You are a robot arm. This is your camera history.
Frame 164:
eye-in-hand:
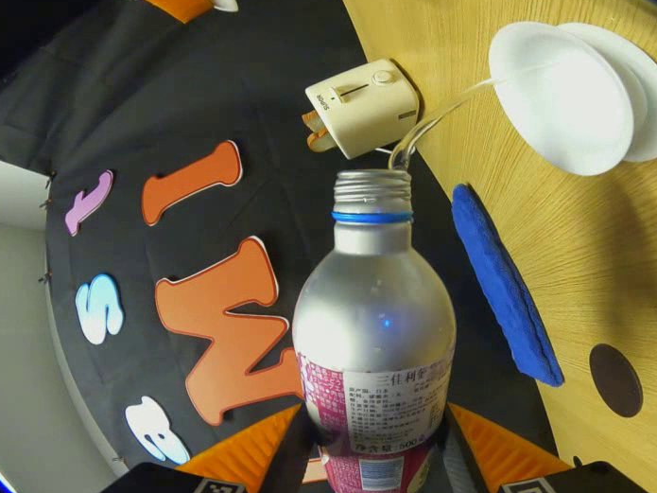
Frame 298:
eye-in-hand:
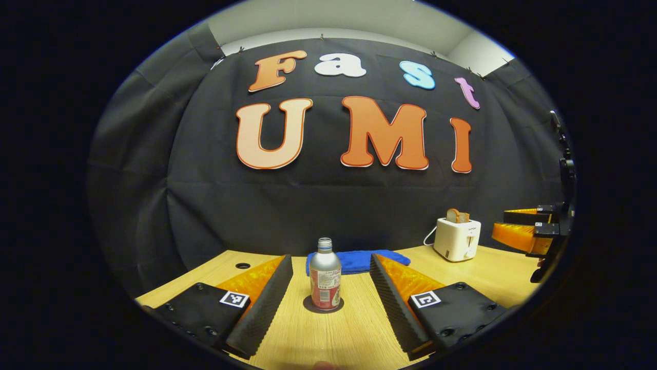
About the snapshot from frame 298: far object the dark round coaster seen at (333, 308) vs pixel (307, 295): Pixel (307, 295).
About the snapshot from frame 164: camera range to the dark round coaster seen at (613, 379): 0.170 meters.
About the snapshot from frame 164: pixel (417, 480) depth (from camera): 0.098 meters.
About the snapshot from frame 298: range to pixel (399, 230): 0.622 meters.
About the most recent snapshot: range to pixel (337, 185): 0.602 meters.
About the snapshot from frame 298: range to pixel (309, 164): 0.599 meters.
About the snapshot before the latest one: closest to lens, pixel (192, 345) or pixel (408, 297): Pixel (408, 297).
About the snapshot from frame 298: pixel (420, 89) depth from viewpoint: 0.594 meters.
